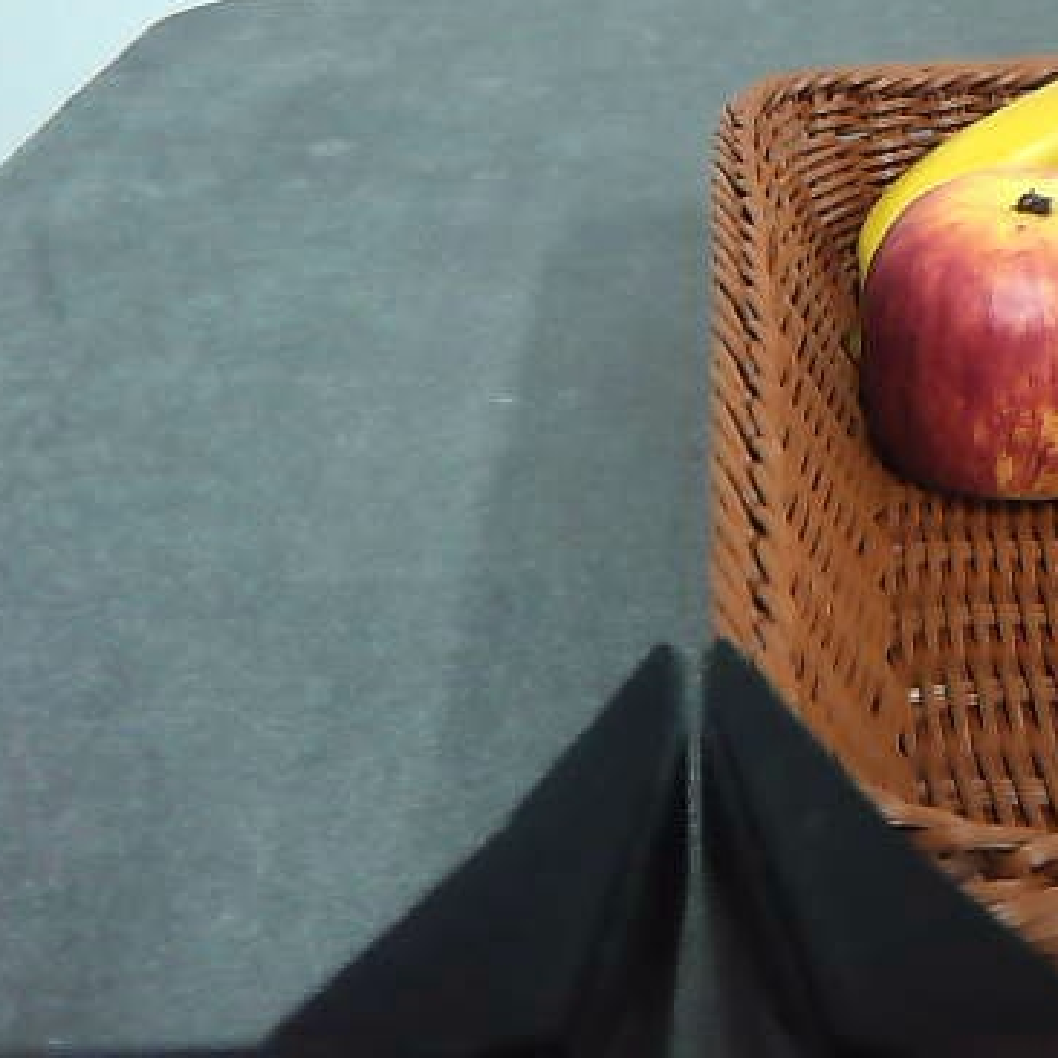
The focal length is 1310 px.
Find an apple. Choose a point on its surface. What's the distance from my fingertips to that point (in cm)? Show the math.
Where the fingertips would meet: pixel (705, 681), depth ≈ 12.3 cm
Apple: pixel (1016, 299), depth ≈ 27.2 cm
Forward = object depth - fingertip depth = 27.2 - 12.3 = 14.9 cm
Right of the fingertips ≈ 6.6 cm
Down from the fingertips ≈ -4.4 cm
Straight-line distance = √(forward² + right² + down²) = √(14.9² + 6.6² + (-4.4)²) = 16.9 cm
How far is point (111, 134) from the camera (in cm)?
56.4
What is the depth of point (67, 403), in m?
0.38
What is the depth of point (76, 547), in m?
0.33
